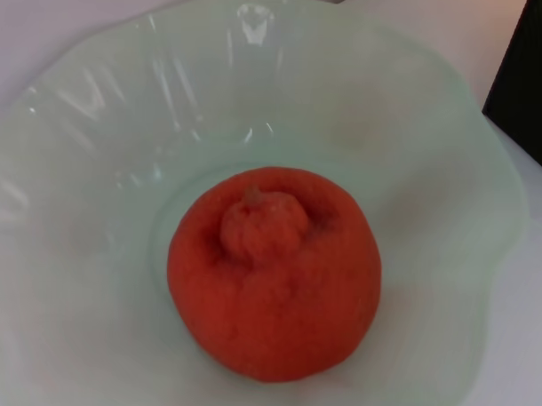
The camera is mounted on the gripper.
Prompt: Is the spot at (263, 112) more than 470 mm from where the picture was taken? Write 1 for yes and 0 for no.
Response: 0

Prompt: Between the fruit plate at (480, 195) and the spot at (63, 59), what's closest to the camera? Write 'unknown' for anything that's not in the picture.
Response: the fruit plate at (480, 195)

Prompt: Range to the spot at (537, 105)?
Response: around 251 mm

